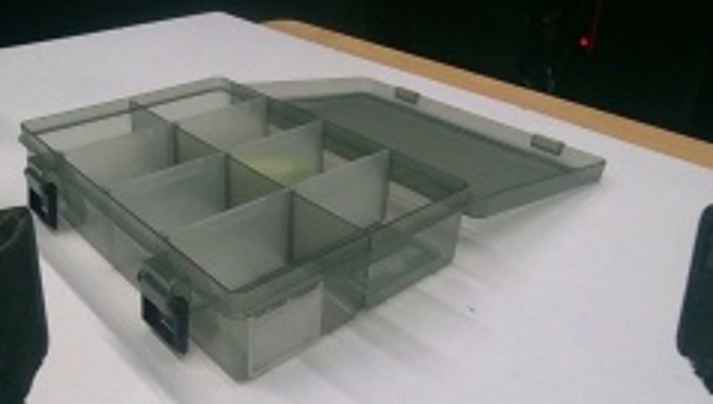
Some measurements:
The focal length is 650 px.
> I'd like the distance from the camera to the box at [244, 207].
261 mm.
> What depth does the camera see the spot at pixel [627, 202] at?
378 mm.
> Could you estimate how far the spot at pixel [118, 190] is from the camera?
271 mm.
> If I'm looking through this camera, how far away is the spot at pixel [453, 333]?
266 mm.
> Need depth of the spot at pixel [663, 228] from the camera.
354 mm.
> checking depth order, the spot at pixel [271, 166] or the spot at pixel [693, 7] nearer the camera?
The spot at pixel [271, 166].
